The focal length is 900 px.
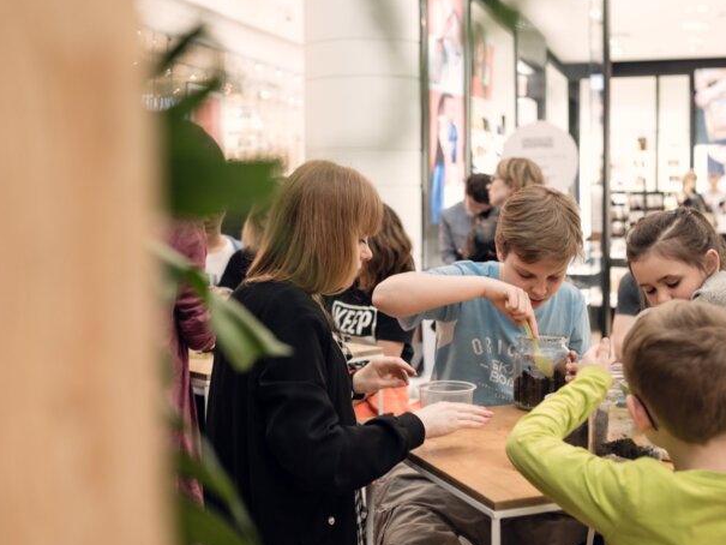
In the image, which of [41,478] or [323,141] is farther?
[323,141]

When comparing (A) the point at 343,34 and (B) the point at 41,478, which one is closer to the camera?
(B) the point at 41,478

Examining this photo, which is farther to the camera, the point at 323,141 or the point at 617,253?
the point at 617,253

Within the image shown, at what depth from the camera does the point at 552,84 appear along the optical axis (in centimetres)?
696

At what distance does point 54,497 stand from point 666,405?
1.45 meters

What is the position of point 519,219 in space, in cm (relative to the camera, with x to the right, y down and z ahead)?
(43, -15, 249)

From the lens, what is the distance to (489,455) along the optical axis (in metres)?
2.16

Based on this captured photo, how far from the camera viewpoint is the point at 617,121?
1681 centimetres

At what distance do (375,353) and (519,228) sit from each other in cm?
111

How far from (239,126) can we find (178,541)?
19 centimetres

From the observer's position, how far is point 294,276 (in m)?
1.82

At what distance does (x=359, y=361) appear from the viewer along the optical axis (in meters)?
3.00

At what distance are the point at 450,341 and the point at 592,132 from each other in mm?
4875

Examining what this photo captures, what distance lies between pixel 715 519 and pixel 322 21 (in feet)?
4.46

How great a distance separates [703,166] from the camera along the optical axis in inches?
637

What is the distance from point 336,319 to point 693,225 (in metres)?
1.59

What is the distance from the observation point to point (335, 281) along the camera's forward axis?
186 cm

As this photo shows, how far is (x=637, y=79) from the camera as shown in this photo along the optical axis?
16.5m

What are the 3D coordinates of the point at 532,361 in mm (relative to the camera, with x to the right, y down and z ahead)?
(441, 233, 2359)

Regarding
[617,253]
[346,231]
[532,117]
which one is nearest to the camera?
[346,231]

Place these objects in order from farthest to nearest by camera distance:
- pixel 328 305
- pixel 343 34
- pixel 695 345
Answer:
pixel 328 305
pixel 695 345
pixel 343 34

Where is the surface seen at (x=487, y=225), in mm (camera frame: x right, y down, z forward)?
(747, -284, 5387)

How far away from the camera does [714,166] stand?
52.8 feet
